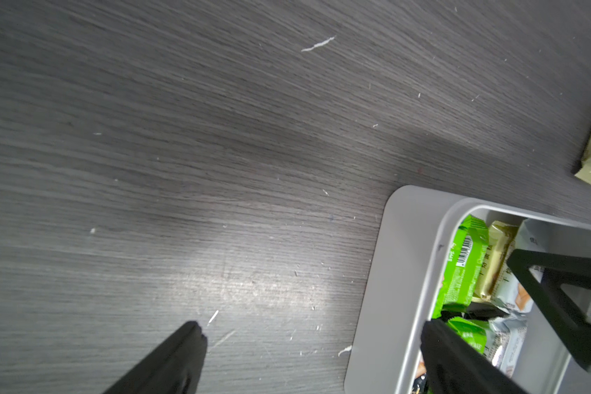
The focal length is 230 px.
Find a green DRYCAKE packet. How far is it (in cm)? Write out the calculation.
Position in the image: (471, 238)
Edges: (450, 310), (477, 218)
Size in pixels = √((477 - 450)² + (310 - 218)²) = 96 px
Physical size ≈ 7.7 cm
Distance from the camera = focal length × physical size / size in pixels = 230 × 7.7 / 96 = 18.4 cm
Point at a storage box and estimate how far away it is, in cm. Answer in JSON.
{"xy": [424, 213], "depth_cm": 14.4}
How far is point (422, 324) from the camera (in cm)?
13.5
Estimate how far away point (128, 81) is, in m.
0.115
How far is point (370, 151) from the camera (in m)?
0.168
